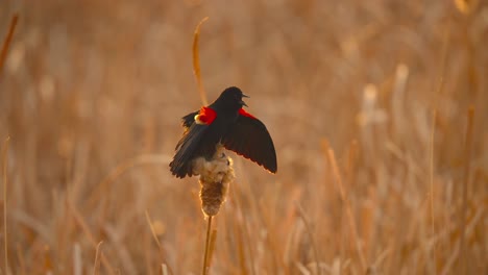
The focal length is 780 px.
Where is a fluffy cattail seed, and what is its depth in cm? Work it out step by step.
Location: (214, 179)
Edge pixels: (210, 215), (218, 144)
Span in the image = sqrt((218 - 210)^2 + (215 - 144)^2) = 71 px
True span ≈ 10.8 cm
Distance from the camera = focal length * true span / span in the image = 780 * 10.8 / 71 = 118.6 cm
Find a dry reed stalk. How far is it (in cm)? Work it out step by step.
Location: (198, 61)
Edge pixels: (198, 23), (203, 104)
Span in the image = sqrt((203 - 198)^2 + (104 - 23)^2) = 81 px
True span ≈ 13.9 cm
Distance from the camera = focal length * true span / span in the image = 780 * 13.9 / 81 = 133.9 cm
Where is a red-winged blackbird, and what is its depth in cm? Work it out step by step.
Location: (224, 133)
Edge pixels: (178, 142), (266, 129)
Span in the image = sqrt((266 - 178)^2 + (142 - 129)^2) = 89 px
True span ≈ 14.0 cm
Distance from the camera = focal length * true span / span in the image = 780 * 14.0 / 89 = 122.7 cm
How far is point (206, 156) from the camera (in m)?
1.20
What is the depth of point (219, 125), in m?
1.22
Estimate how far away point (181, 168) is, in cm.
117.2
